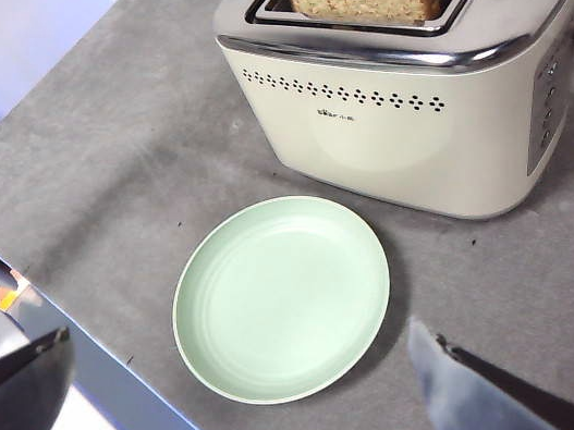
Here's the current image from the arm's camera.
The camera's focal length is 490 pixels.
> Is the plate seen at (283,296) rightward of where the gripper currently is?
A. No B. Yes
B
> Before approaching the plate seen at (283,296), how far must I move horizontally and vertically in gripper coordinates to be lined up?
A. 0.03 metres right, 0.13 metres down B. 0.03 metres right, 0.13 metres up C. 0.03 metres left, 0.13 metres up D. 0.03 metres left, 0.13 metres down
A
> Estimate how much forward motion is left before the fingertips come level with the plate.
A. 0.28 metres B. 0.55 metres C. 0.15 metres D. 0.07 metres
A
